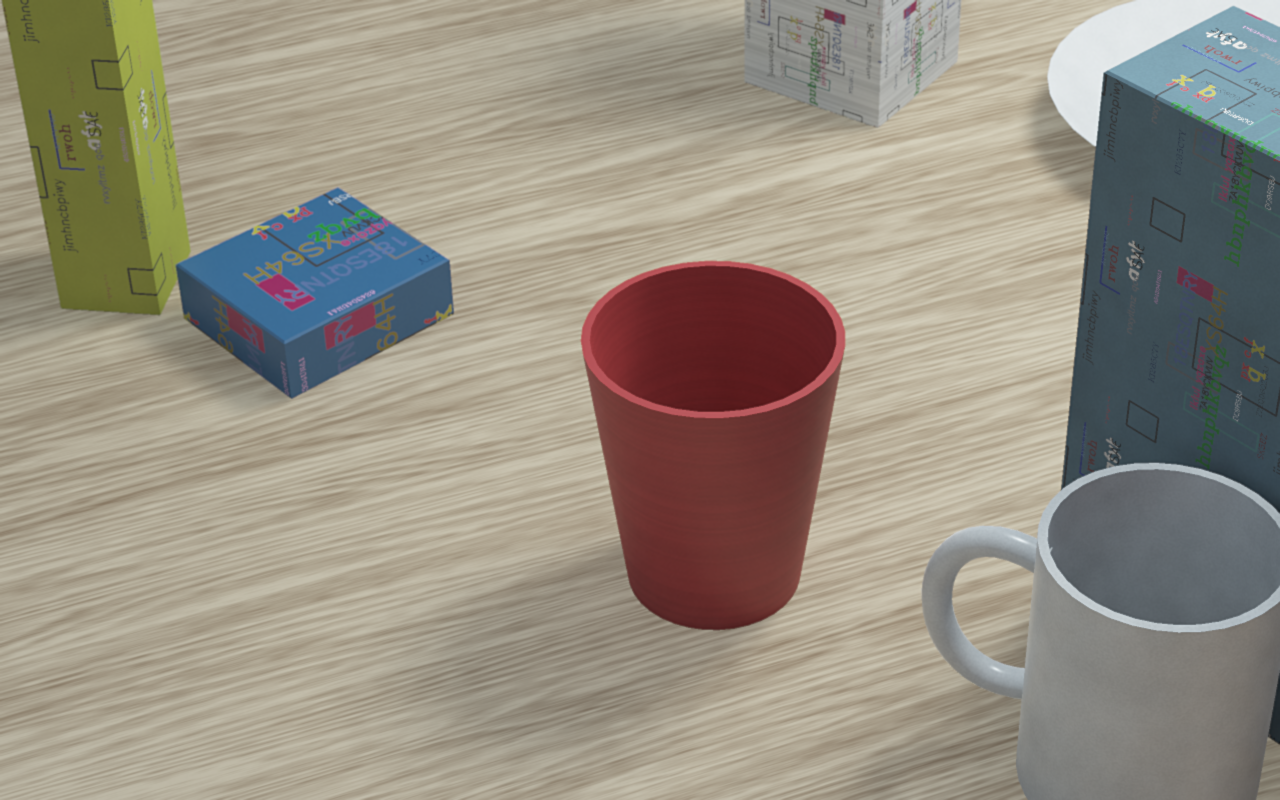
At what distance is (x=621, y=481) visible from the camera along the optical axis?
0.86 metres

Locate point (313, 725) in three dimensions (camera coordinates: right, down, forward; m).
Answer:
(-0.108, 0.108, 0.861)

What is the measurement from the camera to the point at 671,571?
0.88 metres

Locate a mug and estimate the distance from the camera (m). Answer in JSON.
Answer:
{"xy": [1123, 672], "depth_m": 0.763}

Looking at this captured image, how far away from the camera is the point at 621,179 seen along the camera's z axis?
1119 mm

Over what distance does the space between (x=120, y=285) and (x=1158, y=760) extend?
1.545 ft

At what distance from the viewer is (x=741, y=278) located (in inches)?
34.93

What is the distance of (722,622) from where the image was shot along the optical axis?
89.1cm

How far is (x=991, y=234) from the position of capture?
3.543 ft

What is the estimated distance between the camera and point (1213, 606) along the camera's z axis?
32.65 inches

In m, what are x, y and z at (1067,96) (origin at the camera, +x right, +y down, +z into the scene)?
(0.185, -0.131, 1.126)

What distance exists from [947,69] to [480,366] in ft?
0.97

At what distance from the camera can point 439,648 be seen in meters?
0.89

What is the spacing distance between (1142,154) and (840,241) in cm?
30.6

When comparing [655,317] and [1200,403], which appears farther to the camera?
[655,317]

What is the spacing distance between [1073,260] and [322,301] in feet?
1.00

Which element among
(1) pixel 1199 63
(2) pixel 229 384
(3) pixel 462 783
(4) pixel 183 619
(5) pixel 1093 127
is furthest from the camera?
(5) pixel 1093 127

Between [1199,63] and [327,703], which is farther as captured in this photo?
[327,703]
